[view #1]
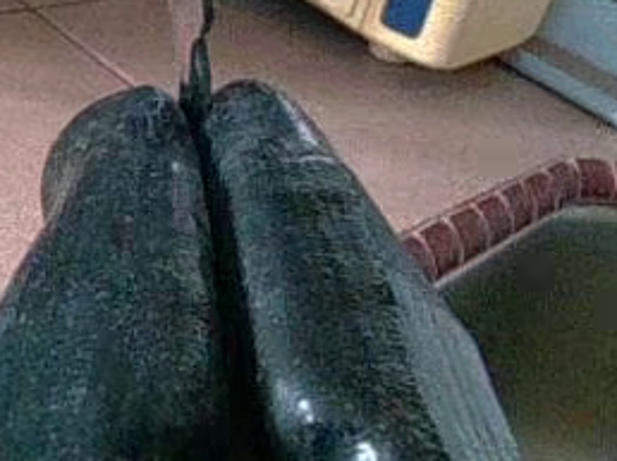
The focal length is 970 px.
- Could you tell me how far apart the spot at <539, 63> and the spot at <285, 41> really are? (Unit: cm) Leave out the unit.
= 12.5
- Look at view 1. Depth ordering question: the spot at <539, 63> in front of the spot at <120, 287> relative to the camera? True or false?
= False
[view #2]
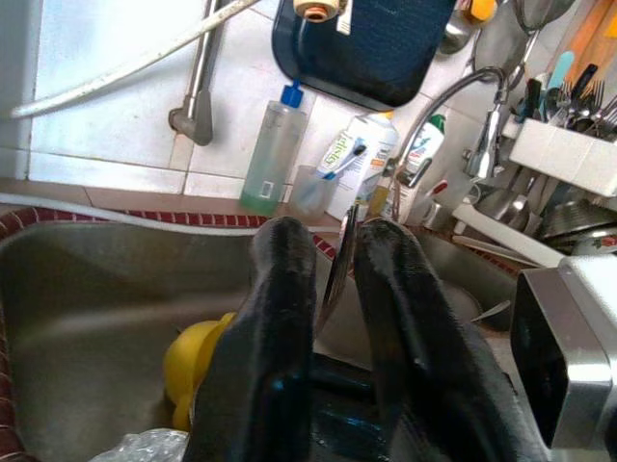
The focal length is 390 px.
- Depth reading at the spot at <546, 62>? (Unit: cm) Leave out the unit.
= 90.7
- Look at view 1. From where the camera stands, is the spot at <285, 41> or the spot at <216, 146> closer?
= spot at <216, 146>
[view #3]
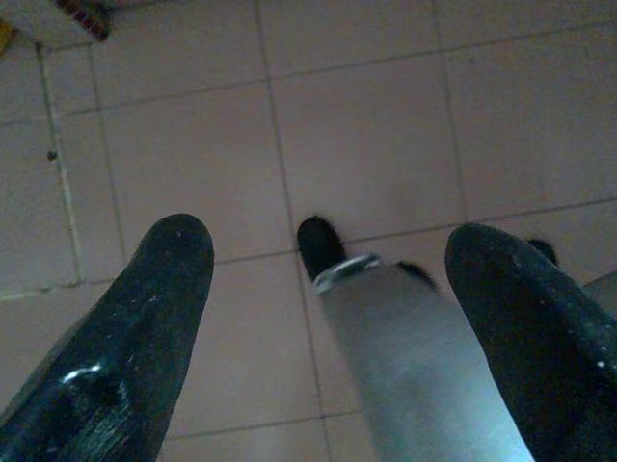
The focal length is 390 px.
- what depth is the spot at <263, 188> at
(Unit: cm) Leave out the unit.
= 65.5
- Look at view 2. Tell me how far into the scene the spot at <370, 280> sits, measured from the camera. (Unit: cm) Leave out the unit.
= 8.4
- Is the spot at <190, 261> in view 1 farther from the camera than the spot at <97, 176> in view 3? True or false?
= False
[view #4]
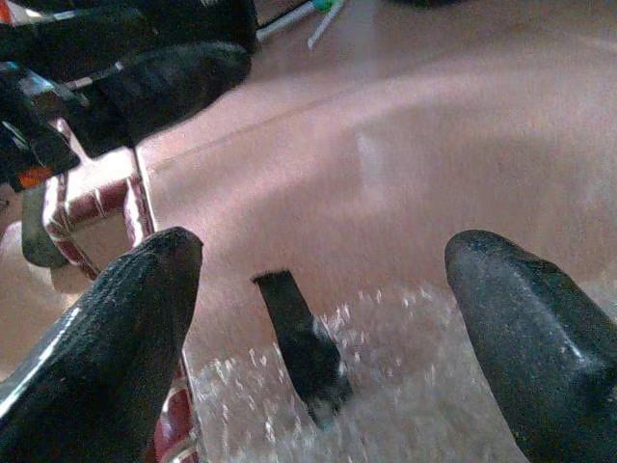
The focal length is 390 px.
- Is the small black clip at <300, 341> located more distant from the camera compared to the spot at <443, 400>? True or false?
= True
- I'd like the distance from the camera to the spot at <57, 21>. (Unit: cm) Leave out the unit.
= 18.7
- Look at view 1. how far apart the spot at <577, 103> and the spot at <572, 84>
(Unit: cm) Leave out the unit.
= 0.9
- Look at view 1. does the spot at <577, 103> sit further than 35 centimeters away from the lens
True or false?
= True
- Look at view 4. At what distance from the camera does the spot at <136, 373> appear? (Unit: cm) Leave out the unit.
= 6.1
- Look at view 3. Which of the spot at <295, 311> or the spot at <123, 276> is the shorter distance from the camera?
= spot at <123, 276>
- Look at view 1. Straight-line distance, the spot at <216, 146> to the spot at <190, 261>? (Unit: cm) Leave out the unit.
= 2.0
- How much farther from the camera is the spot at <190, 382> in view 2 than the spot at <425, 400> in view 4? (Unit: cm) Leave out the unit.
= 30.8
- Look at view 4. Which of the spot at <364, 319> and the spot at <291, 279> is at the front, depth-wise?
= spot at <364, 319>
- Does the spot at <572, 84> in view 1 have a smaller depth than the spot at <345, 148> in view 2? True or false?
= True
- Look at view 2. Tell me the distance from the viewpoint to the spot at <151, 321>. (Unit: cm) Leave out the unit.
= 50.5
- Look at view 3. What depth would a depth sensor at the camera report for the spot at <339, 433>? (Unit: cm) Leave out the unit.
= 67.7
